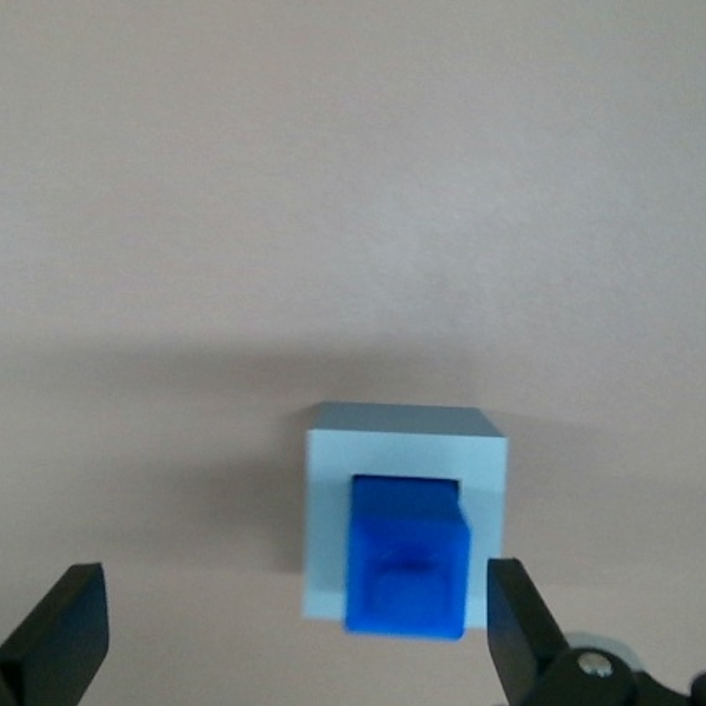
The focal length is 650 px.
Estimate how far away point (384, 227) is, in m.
0.367
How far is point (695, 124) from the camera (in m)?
0.357
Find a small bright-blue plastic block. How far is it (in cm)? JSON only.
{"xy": [408, 551], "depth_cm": 25.0}
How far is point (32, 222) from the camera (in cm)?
37.4
